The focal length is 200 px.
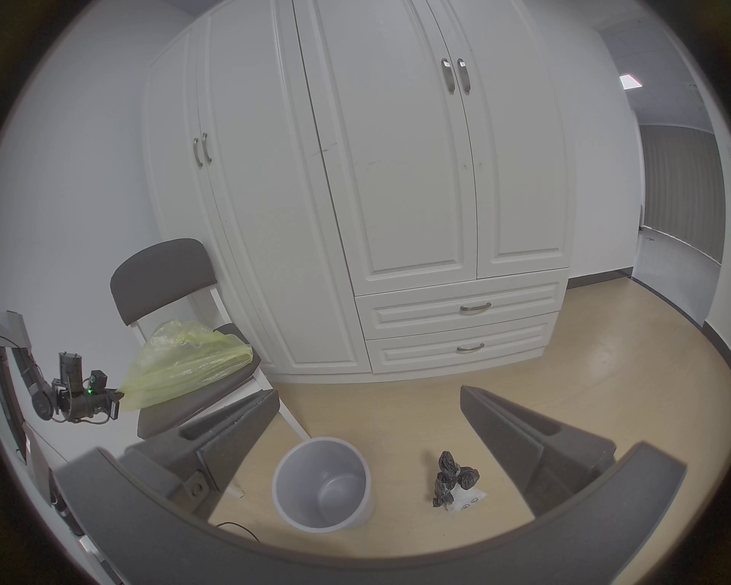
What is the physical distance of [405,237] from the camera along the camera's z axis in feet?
1.784

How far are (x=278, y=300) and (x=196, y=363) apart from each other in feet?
1.145

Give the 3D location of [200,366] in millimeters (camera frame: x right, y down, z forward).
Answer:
(-386, 172, 359)

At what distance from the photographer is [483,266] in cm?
55.8

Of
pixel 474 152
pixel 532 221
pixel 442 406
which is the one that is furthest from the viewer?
pixel 442 406

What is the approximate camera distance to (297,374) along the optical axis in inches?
33.53

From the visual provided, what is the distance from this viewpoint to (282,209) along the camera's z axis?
1.743 ft

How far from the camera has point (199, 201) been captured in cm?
52.5

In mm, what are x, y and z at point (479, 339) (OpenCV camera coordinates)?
(431, 174, 678)

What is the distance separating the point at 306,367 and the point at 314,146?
0.821m

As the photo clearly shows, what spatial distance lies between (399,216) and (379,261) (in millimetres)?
141

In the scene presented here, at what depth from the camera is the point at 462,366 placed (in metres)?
0.751

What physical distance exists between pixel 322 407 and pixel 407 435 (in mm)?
371

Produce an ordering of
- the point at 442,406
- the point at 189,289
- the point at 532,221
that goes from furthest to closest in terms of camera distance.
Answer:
the point at 442,406 → the point at 189,289 → the point at 532,221

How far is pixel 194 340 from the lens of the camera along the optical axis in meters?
0.475

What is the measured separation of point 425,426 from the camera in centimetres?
60.7

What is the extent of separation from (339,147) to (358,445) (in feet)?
3.044

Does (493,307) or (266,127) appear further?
(493,307)

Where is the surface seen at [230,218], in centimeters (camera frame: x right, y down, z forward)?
(-44.9, -24.7, 55.0)

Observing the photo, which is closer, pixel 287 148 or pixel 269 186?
pixel 287 148

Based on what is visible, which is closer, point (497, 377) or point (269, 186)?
point (269, 186)

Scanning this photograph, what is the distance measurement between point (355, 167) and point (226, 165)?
16.48 inches

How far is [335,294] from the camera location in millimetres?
644
